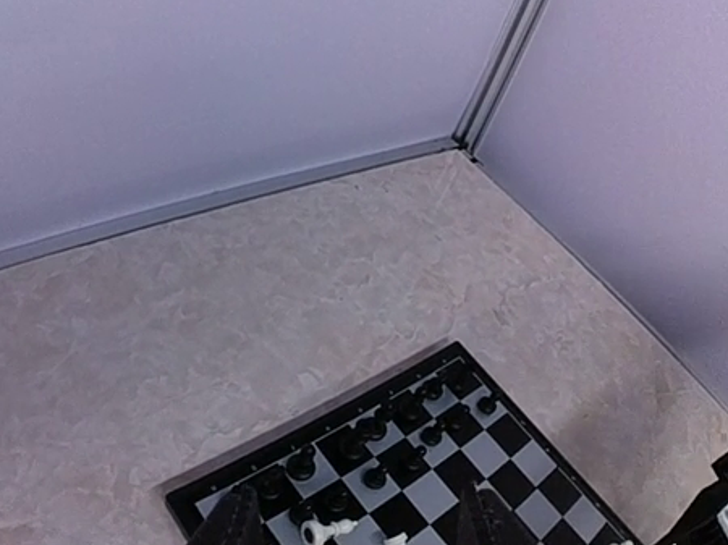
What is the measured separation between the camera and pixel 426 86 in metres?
0.691

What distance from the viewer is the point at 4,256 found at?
44.2 cm

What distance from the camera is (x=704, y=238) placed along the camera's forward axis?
2.013 ft

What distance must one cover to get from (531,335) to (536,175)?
303 mm

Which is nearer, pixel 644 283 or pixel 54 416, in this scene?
pixel 54 416

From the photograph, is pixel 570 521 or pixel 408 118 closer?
pixel 570 521

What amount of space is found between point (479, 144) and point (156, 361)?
23.26 inches

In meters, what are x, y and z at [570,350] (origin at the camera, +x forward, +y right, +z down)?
(0.561, 0.212, 0.082)

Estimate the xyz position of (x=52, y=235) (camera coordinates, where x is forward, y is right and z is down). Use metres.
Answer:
(0.479, -0.290, -0.031)

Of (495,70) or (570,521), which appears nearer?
(570,521)

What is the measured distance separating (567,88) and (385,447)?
52.8cm

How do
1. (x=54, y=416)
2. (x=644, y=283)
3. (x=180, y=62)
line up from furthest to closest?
(x=644, y=283) → (x=180, y=62) → (x=54, y=416)

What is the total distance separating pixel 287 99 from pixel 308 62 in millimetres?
45

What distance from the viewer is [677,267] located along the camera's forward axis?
652 millimetres

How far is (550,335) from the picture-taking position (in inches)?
22.37

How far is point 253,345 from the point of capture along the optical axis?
45.2 cm

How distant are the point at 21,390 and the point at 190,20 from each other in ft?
1.042

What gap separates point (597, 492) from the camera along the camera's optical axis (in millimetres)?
447

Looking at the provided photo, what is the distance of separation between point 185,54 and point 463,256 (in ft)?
1.148

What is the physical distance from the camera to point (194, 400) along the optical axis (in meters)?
0.402

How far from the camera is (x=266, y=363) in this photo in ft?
1.459

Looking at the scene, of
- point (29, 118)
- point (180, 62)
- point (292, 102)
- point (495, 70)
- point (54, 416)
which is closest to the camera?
point (54, 416)

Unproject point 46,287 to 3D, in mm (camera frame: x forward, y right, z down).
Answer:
(421, -260, 15)
